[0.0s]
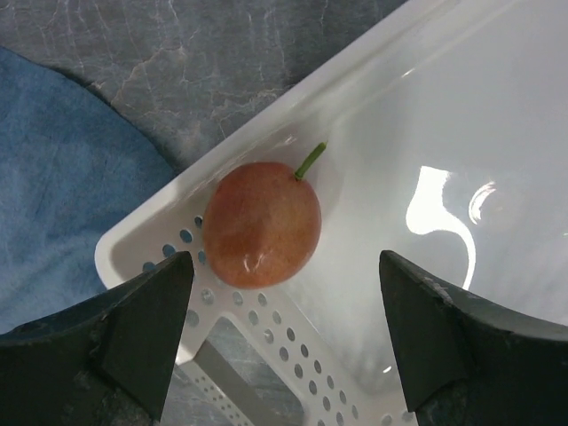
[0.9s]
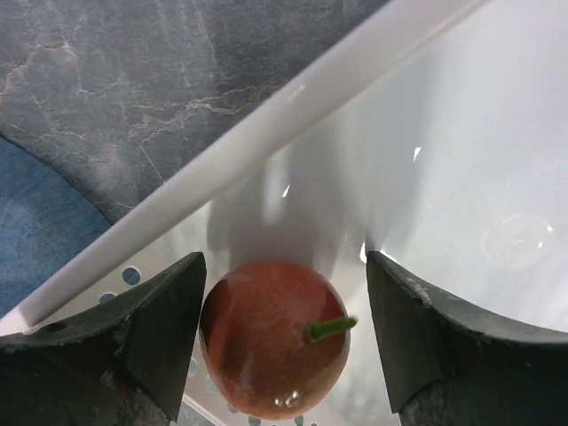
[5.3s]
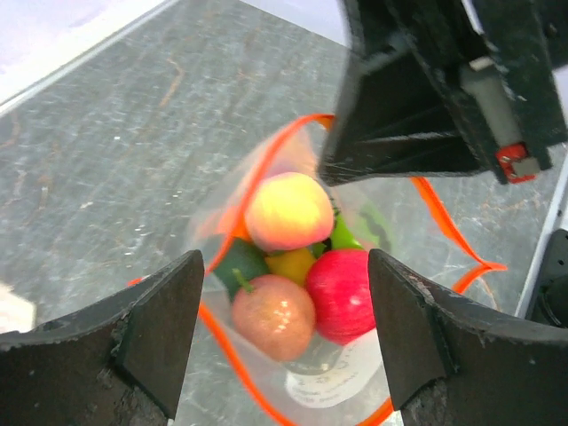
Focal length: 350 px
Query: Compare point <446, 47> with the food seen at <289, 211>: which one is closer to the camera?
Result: point <446, 47>
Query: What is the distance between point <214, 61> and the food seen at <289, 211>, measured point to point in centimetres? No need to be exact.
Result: 40
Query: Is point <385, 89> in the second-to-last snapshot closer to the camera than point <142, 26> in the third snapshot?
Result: Yes
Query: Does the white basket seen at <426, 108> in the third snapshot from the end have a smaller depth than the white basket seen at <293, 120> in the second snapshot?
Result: No
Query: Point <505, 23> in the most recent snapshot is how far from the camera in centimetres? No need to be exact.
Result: 7
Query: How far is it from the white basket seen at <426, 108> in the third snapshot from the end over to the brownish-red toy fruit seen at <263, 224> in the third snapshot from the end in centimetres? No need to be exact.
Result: 10
